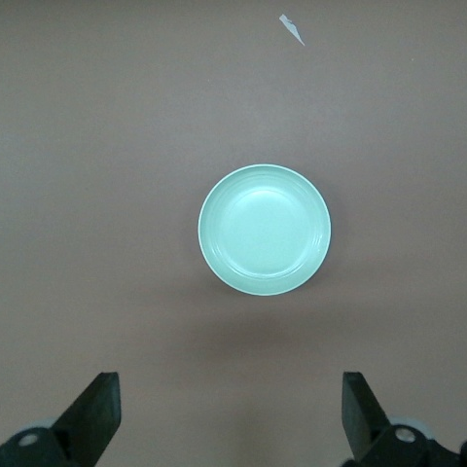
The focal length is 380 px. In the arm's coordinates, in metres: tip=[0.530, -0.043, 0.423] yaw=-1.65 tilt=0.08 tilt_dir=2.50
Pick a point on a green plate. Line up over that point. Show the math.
Green plate: pixel (265, 221)
Where the gripper would land: (261, 233)
Offset right in the image ≈ 0.005 m
Offset up in the image ≈ 0.019 m
Image right, in the arm's axes = (cos(yaw), sin(yaw)) = (cos(-1.65), sin(-1.65)) = (-0.079, -0.997)
Image up, in the arm's axes = (-sin(yaw), cos(yaw)) = (0.997, -0.079)
Move = offset right · image right + offset up · image up = 0.005 · (-0.079, -0.997) + 0.019 · (0.997, -0.079) = (0.019, -0.006) m
New position = tip + move = (0.530, -0.043) + (0.019, -0.006) = (0.549, -0.049) m
Distance to move = √(0.019² + (-0.006)²) = 0.01992 m
Lined up already (within 0.02 m)? 0.01992 < 0.02, so yes
